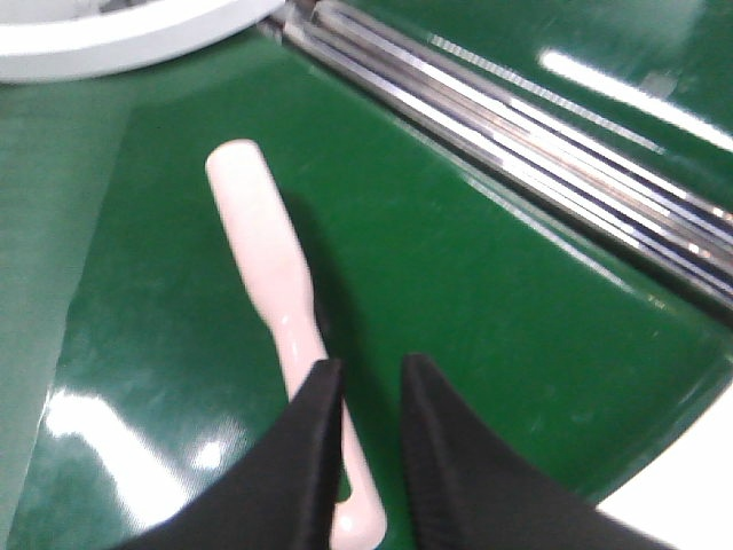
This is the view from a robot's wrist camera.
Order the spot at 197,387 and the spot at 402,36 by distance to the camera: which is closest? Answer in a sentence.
Of the two, the spot at 197,387 and the spot at 402,36, the one nearest the camera is the spot at 197,387.
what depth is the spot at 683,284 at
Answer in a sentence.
The depth of the spot at 683,284 is 14.1 inches.
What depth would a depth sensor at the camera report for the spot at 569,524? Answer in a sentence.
From the lens, the spot at 569,524 is about 2.6 inches away.
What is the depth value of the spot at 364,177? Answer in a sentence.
Seen from the camera, the spot at 364,177 lies at a depth of 17.0 inches.
